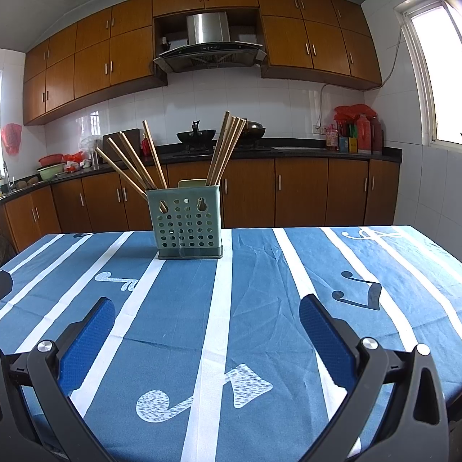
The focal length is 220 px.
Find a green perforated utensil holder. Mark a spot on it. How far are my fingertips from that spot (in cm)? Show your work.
Where the fingertips would meet: pixel (209, 295), depth ≈ 12.9 cm
Green perforated utensil holder: pixel (187, 231), depth ≈ 40.6 cm
Forward = object depth - fingertip depth = 40.6 - 12.9 = 27.7 cm
Right of the fingertips ≈ -3.9 cm
Down from the fingertips ≈ -4.1 cm
Distance = √(forward² + right² + down²) = √(27.7² + (-3.9)² + (-4.1)²) = 28.3 cm
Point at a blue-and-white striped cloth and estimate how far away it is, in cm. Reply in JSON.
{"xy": [207, 372], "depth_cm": 19.8}
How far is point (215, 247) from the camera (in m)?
0.417
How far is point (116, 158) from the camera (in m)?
1.940
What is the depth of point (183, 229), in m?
0.403
